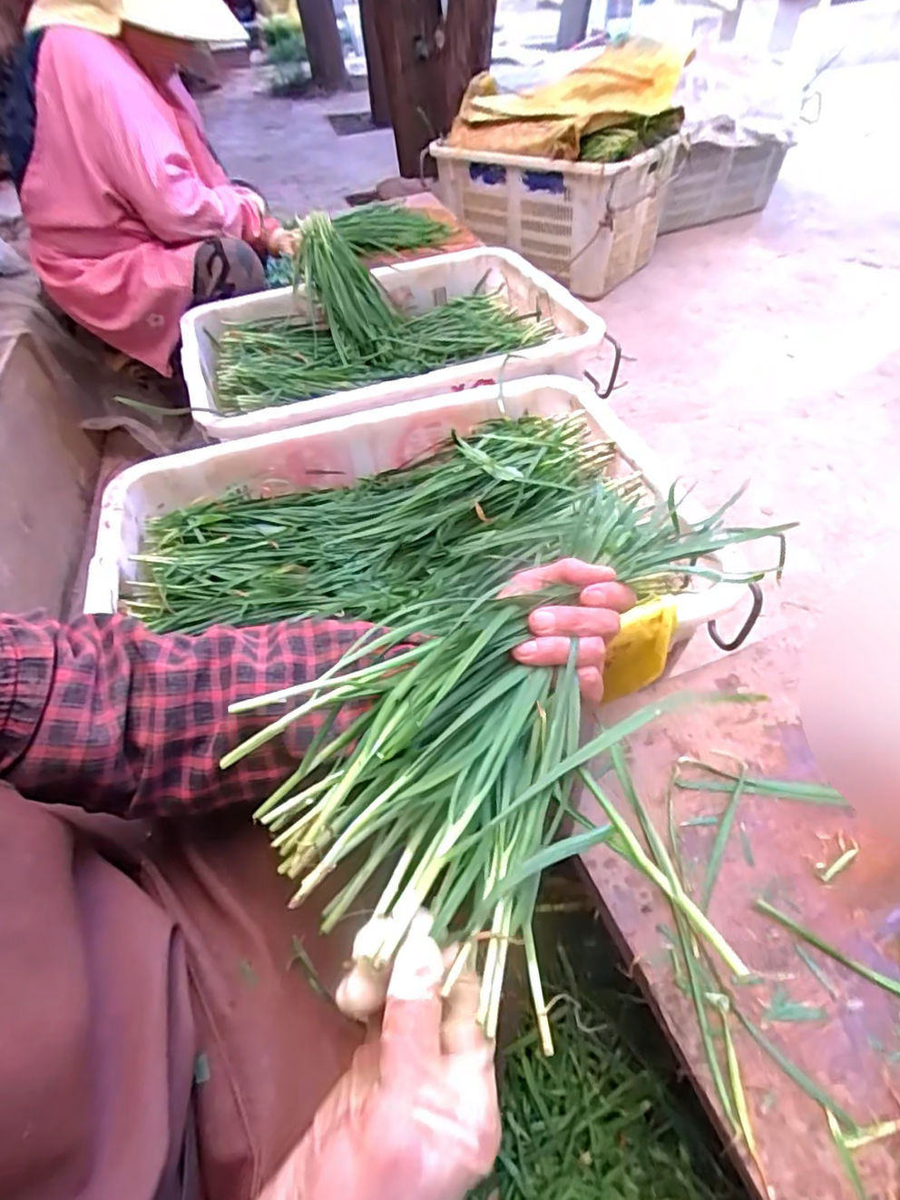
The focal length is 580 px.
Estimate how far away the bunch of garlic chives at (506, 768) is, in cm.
33.8
